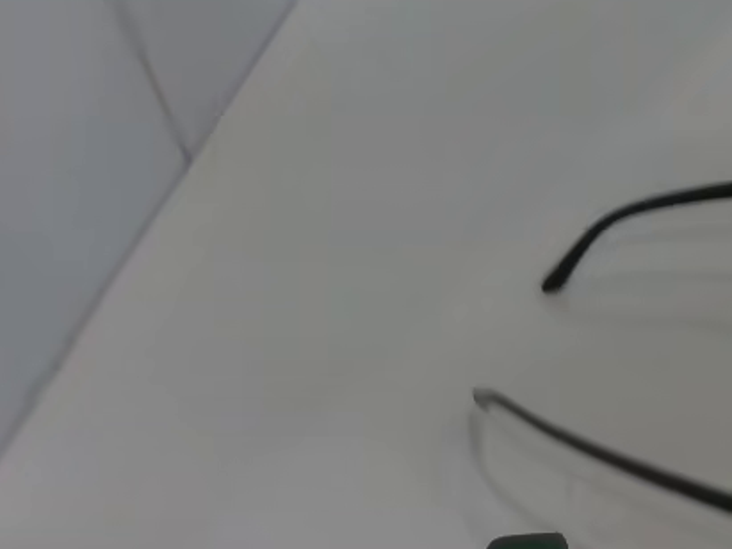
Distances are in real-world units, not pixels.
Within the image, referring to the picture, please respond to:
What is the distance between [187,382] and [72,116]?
125 mm

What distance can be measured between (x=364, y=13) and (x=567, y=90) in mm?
159

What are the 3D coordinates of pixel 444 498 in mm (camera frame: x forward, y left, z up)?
(361, -26, -75)

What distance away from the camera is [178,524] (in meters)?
0.38

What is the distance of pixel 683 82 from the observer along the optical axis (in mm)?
498

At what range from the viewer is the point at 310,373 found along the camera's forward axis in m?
0.42

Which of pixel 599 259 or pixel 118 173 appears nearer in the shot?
pixel 599 259

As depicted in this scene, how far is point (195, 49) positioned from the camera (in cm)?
54.6

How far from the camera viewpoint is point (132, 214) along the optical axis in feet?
1.65

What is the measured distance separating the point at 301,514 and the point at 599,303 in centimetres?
13.5

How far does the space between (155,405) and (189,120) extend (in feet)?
0.56

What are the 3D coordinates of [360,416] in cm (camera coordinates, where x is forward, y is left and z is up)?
(39.8, 0.2, -5.2)

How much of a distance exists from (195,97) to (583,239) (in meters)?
0.22

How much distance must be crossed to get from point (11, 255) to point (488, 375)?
194mm

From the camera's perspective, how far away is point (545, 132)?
1.632 ft

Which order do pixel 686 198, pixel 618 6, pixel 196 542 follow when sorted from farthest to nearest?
pixel 618 6
pixel 686 198
pixel 196 542

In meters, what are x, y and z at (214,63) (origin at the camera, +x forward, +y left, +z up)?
(0.564, 0.078, 0.109)

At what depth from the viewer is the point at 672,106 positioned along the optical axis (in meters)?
0.49

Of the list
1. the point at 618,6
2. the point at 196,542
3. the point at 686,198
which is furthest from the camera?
the point at 618,6

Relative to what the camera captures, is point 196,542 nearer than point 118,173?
Yes

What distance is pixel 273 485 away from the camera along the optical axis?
385mm

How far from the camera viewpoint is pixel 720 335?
380 mm
